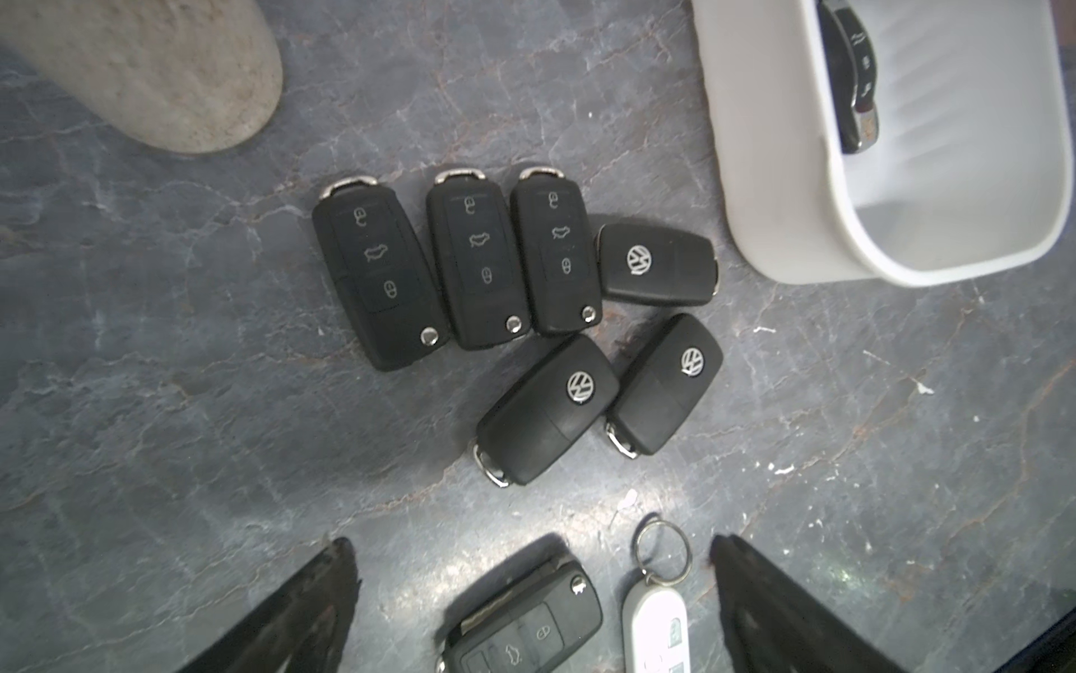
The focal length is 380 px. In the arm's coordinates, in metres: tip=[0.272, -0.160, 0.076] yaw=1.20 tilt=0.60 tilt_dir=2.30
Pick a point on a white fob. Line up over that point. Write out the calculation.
White fob: at (656, 623)
Going straight down, the gripper lands at: (489, 481)
Offset right in the image ~ 0.077 m
Offset up in the image ~ -0.066 m
Image right, in the arm's axes = (cos(yaw), sin(yaw)) = (cos(1.20), sin(1.20)) = (0.362, 0.932)
Image up, in the arm's axes = (-sin(yaw), cos(yaw)) = (-0.932, 0.362)
Move = offset right * image right + offset up * image up = 0.077 * (0.362, 0.932) + (-0.066) * (-0.932, 0.362) = (0.089, 0.048) m
Goal = tip + move = (0.272, -0.160) + (0.089, 0.048) = (0.361, -0.112) m
Distance to move = sqrt(0.089**2 + 0.048**2) = 0.101 m
Already lined up (within 0.02 m)? 0.101 >= 0.02, so no
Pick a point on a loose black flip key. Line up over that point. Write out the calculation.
Loose black flip key: at (523, 618)
Going straight down, the gripper lands at: (489, 481)
Offset right in the image ~ 0.013 m
Offset up in the image ~ -0.051 m
Image right, in the arm's axes = (cos(yaw), sin(yaw)) = (cos(1.20), sin(1.20)) = (0.362, 0.932)
Image up, in the arm's axes = (-sin(yaw), cos(yaw)) = (-0.932, 0.362)
Move = offset right * image right + offset up * image up = 0.013 * (0.362, 0.932) + (-0.051) * (-0.932, 0.362) = (0.052, -0.006) m
Goal = tip + move = (0.272, -0.160) + (0.052, -0.006) = (0.324, -0.166) m
Distance to move = sqrt(0.052**2 + (-0.006)**2) = 0.052 m
Already lined up (within 0.02 m)? 0.052 >= 0.02, so no
